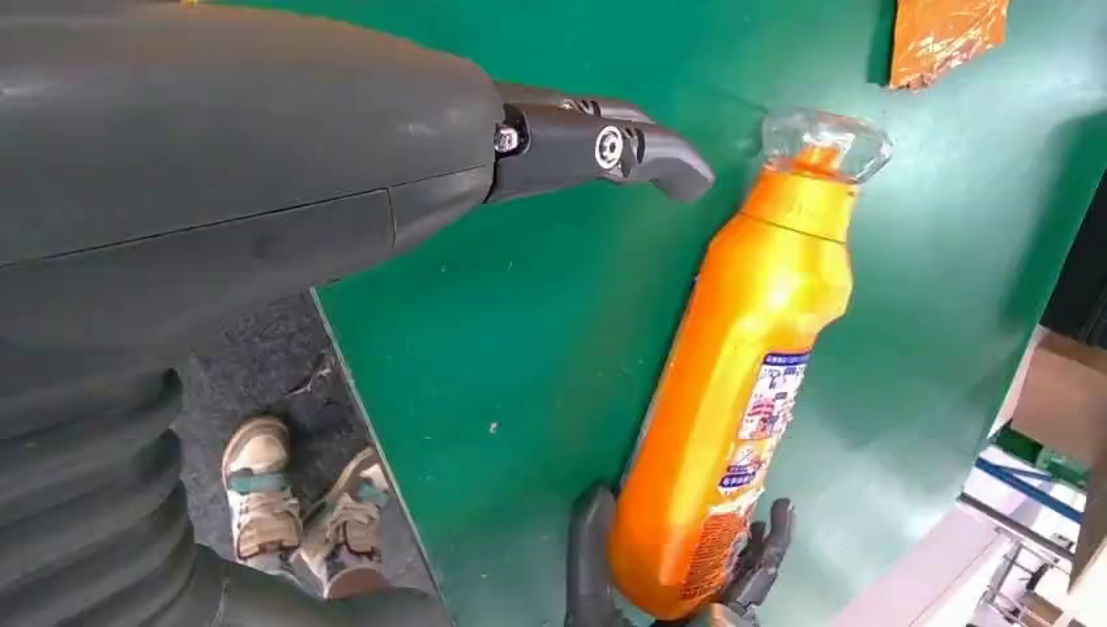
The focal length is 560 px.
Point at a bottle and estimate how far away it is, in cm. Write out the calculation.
Position in the image: (774, 284)
Edges: (677, 337), (800, 384)
Size in pixels = √((800 − 677)² + (384 − 337)²) = 132 px
Real size ≈ 6.9 cm
Depth = focal length × real size / size in pixels = 560 × 6.9 / 132 = 29.3 cm
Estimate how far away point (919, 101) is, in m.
0.35
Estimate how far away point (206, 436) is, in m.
0.96
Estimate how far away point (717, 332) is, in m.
0.29
